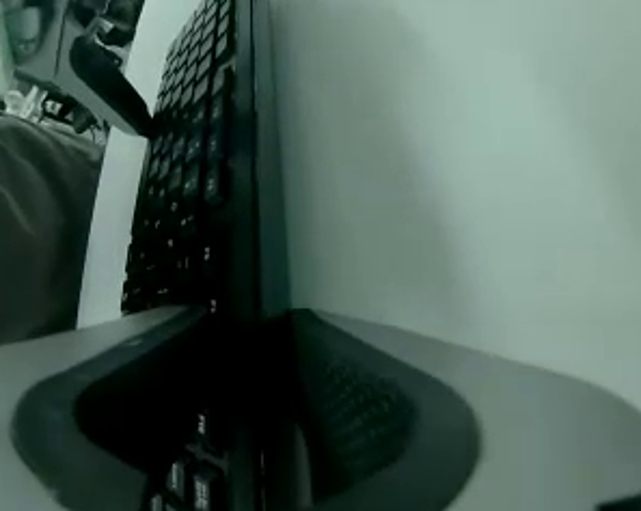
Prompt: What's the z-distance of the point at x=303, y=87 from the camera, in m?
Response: 0.159 metres.

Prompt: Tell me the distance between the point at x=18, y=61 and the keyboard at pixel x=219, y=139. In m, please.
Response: 0.145 metres.

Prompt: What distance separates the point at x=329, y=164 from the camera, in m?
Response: 0.142 metres.

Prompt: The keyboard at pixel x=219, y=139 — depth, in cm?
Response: 13.5 centimetres.

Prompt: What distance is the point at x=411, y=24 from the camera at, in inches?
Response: 5.0 inches.

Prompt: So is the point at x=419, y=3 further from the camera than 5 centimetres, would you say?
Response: Yes.

